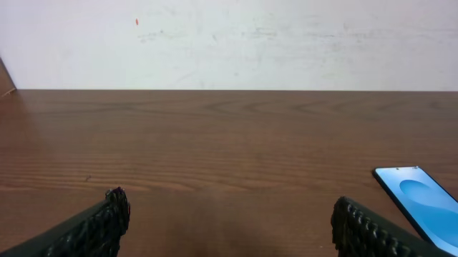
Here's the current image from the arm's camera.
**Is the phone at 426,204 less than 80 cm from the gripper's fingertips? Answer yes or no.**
Yes

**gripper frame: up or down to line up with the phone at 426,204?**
Down

